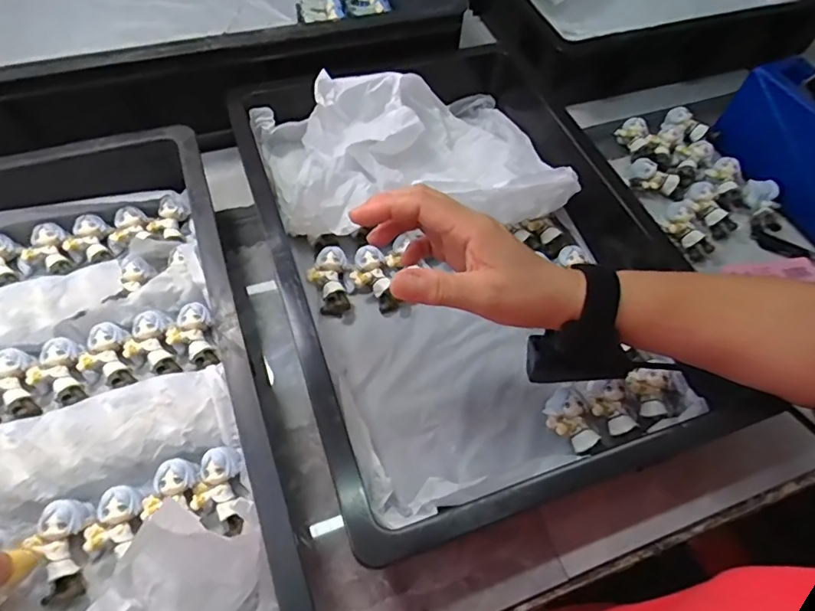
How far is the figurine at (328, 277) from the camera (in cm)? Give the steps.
Opposite edges: (328, 245), (333, 317)
Real size ~ 6.7 cm
Size in the image = sqrt((333 - 328)**2 + (317 - 245)**2) = 72 px
Focal length ~ 530 px
Distance from the camera = focal length * real size / size in the image = 530 * 6.7 / 72 = 49.3 cm
